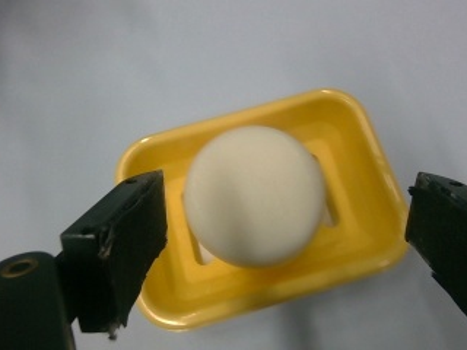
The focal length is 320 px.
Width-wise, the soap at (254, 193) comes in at 6.1 centimetres.
